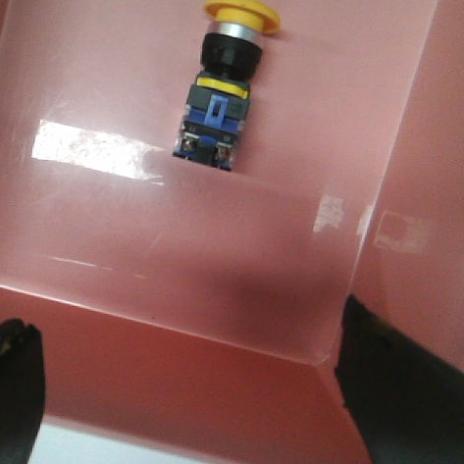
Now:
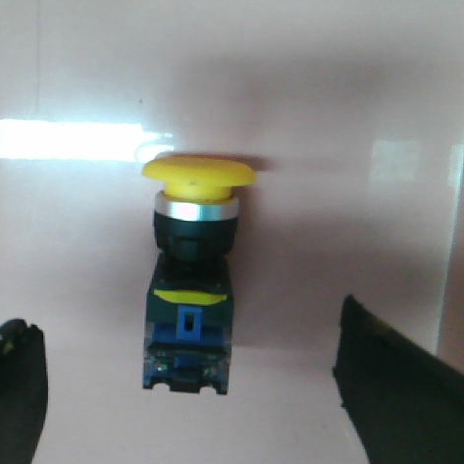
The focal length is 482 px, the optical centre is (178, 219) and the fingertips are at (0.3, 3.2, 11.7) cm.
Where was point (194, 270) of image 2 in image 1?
[228, 73]
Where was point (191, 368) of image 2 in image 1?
[208, 150]
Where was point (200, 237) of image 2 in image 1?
[237, 50]
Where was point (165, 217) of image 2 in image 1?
[215, 34]
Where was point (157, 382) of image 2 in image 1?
[182, 157]
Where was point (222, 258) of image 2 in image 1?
[246, 79]
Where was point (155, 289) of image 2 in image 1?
[198, 79]
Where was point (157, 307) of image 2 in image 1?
[196, 95]
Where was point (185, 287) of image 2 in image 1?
[220, 80]
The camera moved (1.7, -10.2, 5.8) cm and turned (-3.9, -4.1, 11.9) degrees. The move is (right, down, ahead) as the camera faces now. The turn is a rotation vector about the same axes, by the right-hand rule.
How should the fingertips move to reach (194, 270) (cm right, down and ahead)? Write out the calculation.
Match in image 1: (228, 73)
Lens distortion: small
With the camera's turn undone = (228, 73) rotated by (3.9, 4.1, -11.9) degrees = (229, 24)
Shift in y = 24 - 270 = -246 px
Pixels from centre = 24 - 219 = -195 px
Depth = (focal length * move down - pixels from centre * move ahead) / shift = (482 * (-10.2) - (-195) * 5.8) / (-246) = (-4916.4 - (-1131)) / (-246) = -3785.4 / (-246) = 15.4 cm
Right of the camera = (x - centre x) * depth / focal length = (194 - 178) * 15.4 / 482 = 0.5 cm
Down from the camera = (y - centre y) * depth / focal length = (270 - 219) * 15.4 / 482 = 1.6 cm
Offset = (right, down, depth) - fingertips = (0.5, 1.6, 15.4) - (0.3, 3.2, 11.7) = (0.2, -1.6, 3.7) cm
Is that point where the fingertips would close? no
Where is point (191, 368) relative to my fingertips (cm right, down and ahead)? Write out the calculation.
Match in image 1: (208, 150)
Lens distortion: small
With the camera's turn undone = (208, 150) rotated by (3.9, 4.1, -11.9) degrees = (225, 107)
Shift in y = 107 - 368 = -261 px
Pixels from centre = 107 - 219 = -112 px
Depth = (focal length * move down - pixels from centre * move ahead) / shift = (482 * (-10.2) - (-112) * 5.8) / (-261) = (-4916.4 - (-649.6)) / (-261) = -4266.8 / (-261) = 16.3 cm
Right of the camera = (x - centre x) * depth / focal length = (191 - 178) * 16.3 / 482 = 0.4 cm
Down from the camera = (y - centre y) * depth / focal length = (368 - 219) * 16.3 / 482 = 5.0 cm
Offset = (right, down, depth) - fingertips = (0.4, 5.0, 16.3) - (0.3, 3.2, 11.7) = (0.1, 1.8, 4.6) cm
Is that point where the fingertips would close? no
